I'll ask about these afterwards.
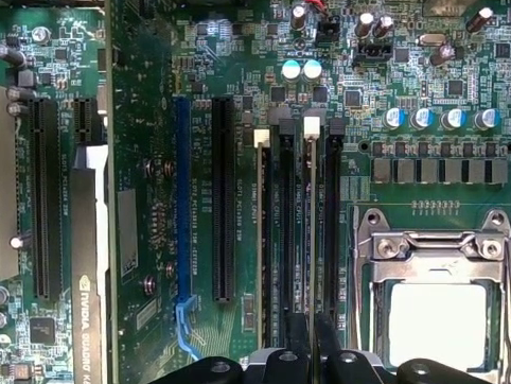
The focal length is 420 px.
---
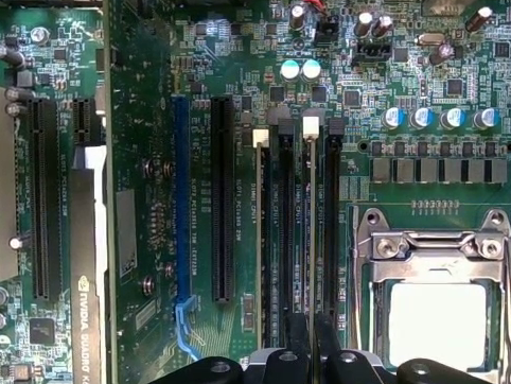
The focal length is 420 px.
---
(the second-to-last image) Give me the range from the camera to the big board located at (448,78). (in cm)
About 18.3 centimetres from the camera.
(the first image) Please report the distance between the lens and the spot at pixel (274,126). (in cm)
Somewhere near 18.5 centimetres.
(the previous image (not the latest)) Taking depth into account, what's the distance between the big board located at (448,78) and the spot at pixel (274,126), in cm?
Straight line: 8.1 centimetres.
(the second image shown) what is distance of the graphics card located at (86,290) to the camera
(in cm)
The depth is 12.5 centimetres.
